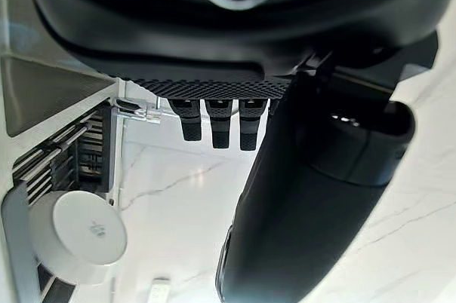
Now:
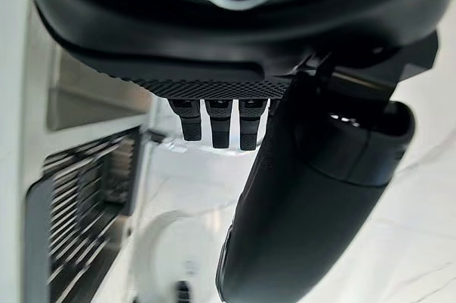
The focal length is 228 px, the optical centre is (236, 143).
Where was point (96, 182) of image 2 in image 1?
[68, 161]
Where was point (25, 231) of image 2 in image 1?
[7, 238]
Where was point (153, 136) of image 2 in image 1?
[124, 106]
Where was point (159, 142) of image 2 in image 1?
[132, 112]
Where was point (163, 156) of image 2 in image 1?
[137, 126]
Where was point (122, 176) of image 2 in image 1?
[95, 151]
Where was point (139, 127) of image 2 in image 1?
[108, 100]
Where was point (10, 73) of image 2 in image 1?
out of view
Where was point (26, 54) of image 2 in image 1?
out of view
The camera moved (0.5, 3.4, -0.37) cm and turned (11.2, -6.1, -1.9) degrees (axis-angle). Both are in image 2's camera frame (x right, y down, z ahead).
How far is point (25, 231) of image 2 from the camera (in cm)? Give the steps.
Same point in image 1: (7, 238)
Lens distortion: small
With the camera's turn undone = (7, 238) rotated by (-11.2, 6.1, 1.9) degrees = (29, 275)
Parallax in y = 275 - 231 = 44 px
Pixels from centre = 275 - 143 = 132 px
Depth = (focal length * move down - pixels from centre * move ahead) / parallax = (228 * 3.4 - 132 * (-0.37)) / 44 = (775.2 - (-48.84)) / 44 = 824.04 / 44 = 18.7 cm
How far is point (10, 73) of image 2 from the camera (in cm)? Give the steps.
Same point in image 1: out of view, so can't triangulate
Estimated depth ≈ 14.1 cm
